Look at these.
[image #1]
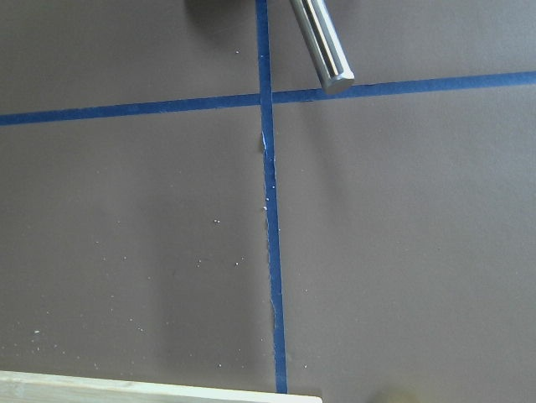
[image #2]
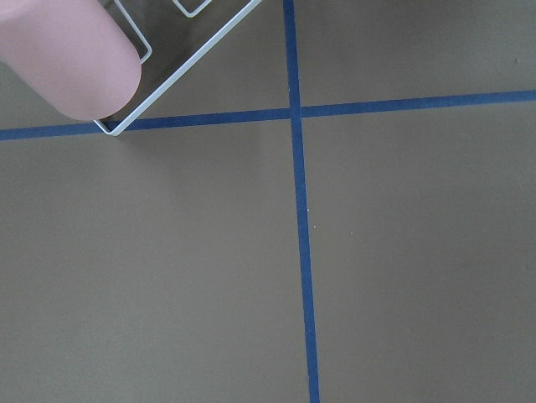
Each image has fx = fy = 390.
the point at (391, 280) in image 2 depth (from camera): 37 centimetres
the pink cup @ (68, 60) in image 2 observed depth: 24 centimetres
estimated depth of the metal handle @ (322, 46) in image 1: 22 centimetres
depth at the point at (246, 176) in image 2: 36 centimetres
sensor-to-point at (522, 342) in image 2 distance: 37 centimetres
